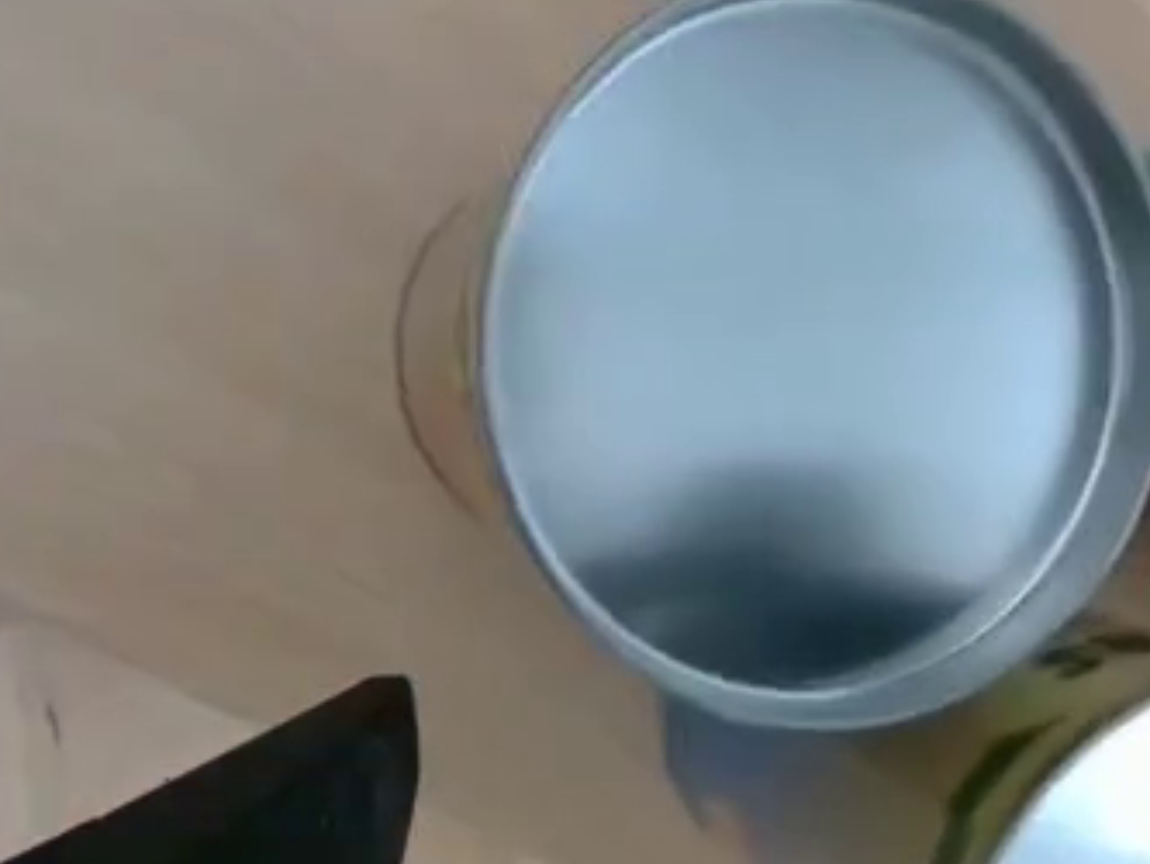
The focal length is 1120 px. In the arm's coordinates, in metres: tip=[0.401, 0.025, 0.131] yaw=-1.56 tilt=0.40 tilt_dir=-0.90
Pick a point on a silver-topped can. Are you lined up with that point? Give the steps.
Silver-topped can: pixel (972, 844)
Spot straight below the gripper: (821, 717)
Offset right in the image: about 0.018 m
Offset up in the image: about -0.015 m
Image right, in the arm's axes = (cos(yaw), sin(yaw)) = (cos(-1.56), sin(-1.56)) = (0.011, -1.000)
Image up, in the arm's axes = (-sin(yaw), cos(yaw)) = (1.000, 0.011)
Move = offset right * image right + offset up * image up = 0.018 * (0.011, -1.000) + (-0.015) * (1.000, 0.011) = (-0.015, -0.018) m
Target = tip + move = (0.401, 0.025) + (-0.015, -0.018) = (0.386, 0.007) m
Distance to move = sqrt((-0.015)^2 + (-0.018)^2) = 0.023 m
Lined up (within 0.02 m)? 0.023 >= 0.02, so no
